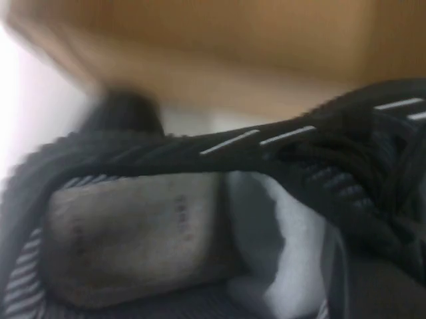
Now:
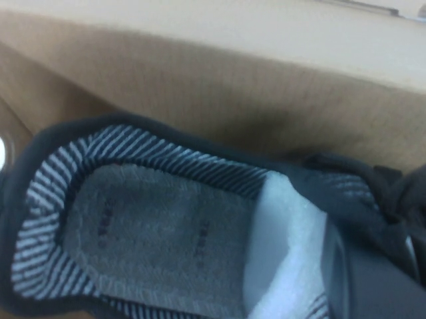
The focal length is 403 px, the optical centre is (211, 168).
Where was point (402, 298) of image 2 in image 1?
on the gripper
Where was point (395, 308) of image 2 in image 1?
on the gripper
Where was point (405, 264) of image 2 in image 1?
on the gripper
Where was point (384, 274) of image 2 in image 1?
on the gripper
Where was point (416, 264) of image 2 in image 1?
on the gripper
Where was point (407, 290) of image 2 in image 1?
on the gripper
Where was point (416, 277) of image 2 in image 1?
on the gripper
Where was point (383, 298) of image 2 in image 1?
on the gripper
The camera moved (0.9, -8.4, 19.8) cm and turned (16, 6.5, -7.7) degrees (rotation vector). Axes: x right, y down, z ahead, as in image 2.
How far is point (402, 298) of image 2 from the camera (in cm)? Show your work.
Match in image 1: it moves with the camera, so can't triangulate
Estimated depth ≈ 7.5 cm
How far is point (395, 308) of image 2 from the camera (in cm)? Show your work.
Match in image 1: it moves with the camera, so can't triangulate
Estimated depth ≈ 7.2 cm
